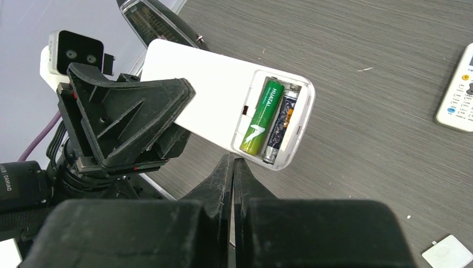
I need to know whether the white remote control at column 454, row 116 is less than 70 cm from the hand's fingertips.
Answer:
Yes
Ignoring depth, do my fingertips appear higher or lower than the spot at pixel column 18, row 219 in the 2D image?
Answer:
Higher
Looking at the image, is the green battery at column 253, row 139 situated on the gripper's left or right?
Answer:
Right
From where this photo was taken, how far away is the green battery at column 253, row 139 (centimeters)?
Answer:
Approximately 13.6 cm
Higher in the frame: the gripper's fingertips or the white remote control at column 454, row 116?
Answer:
The white remote control at column 454, row 116
